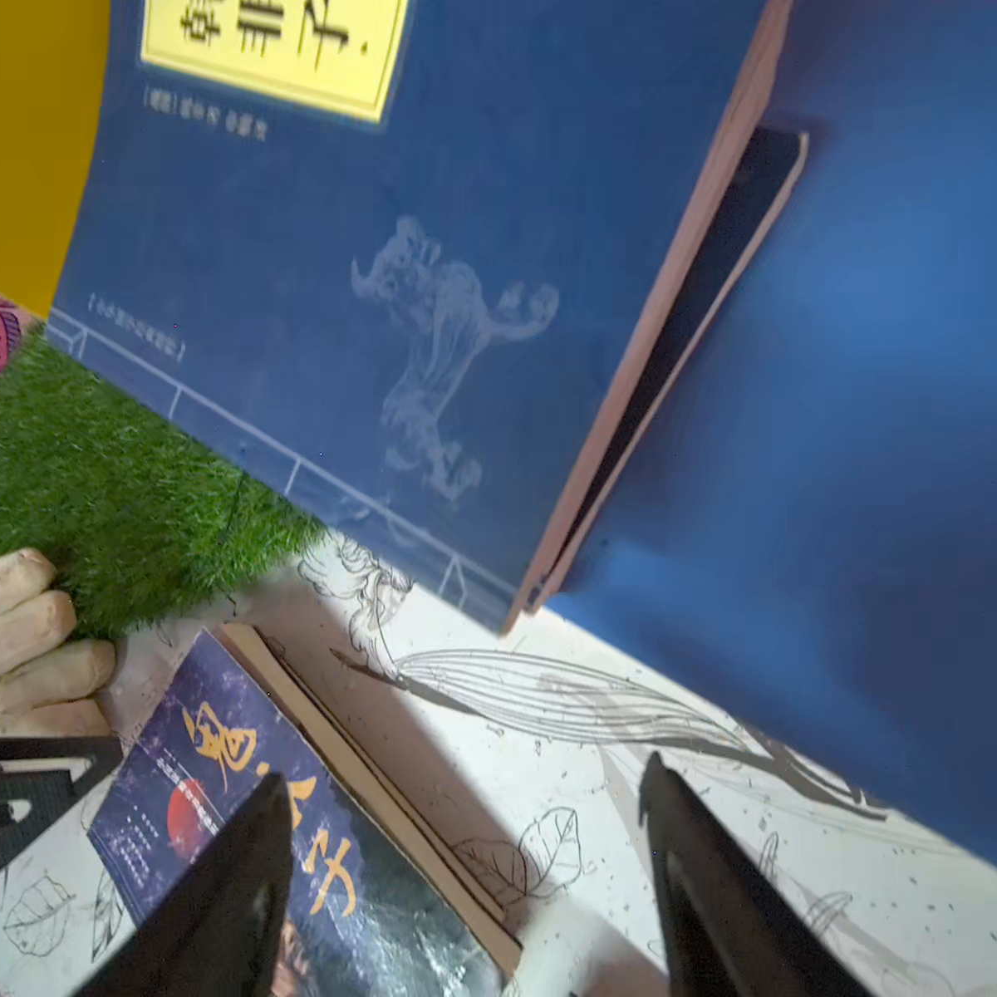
Q: Left or right: which way does the beige glove travel to reach the yellow label in this shot? Answer in JSON.
A: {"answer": "right"}
Q: In camera depth, does carrying the beige glove to the yellow label take it farther from the lens or closer to the lens? Answer in JSON.
A: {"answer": "closer"}
Q: In this photo, would you say the yellow label is down or up from the book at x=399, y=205? Answer in JSON.
A: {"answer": "up"}
Q: which way do i move the gripper sideways to get away from the book? Answer in JSON.
A: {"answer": "right"}
Q: Quick one: is the book farther from the lens than the beige glove, or closer? Answer in JSON.
A: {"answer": "closer"}
